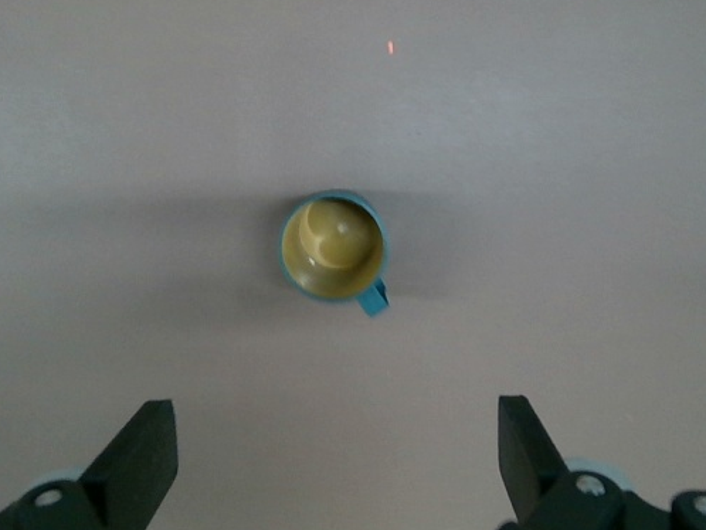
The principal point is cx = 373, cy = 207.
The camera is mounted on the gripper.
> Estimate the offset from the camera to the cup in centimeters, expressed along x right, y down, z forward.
(-3.6, 3.1, 50.0)
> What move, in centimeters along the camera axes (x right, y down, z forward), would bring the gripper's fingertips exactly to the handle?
(1.2, 2.3, 32.5)
